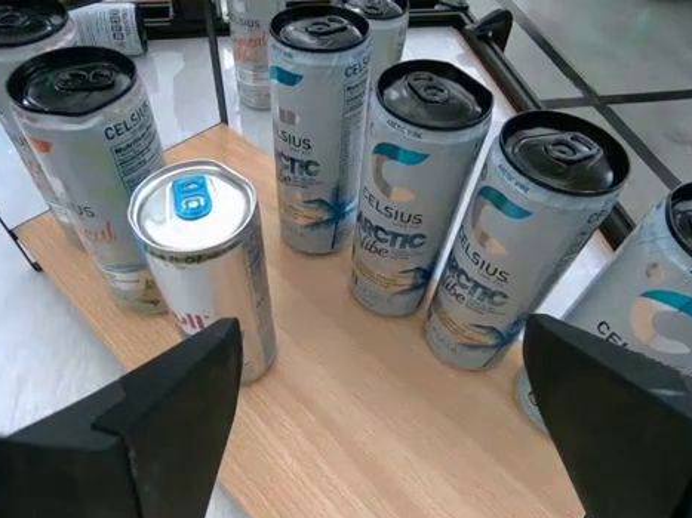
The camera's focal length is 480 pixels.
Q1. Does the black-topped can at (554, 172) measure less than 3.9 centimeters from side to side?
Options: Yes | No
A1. No

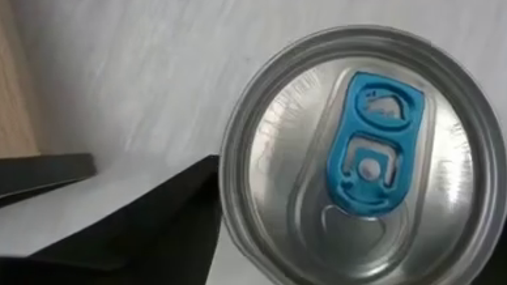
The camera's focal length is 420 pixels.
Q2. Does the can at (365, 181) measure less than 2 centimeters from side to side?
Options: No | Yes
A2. No

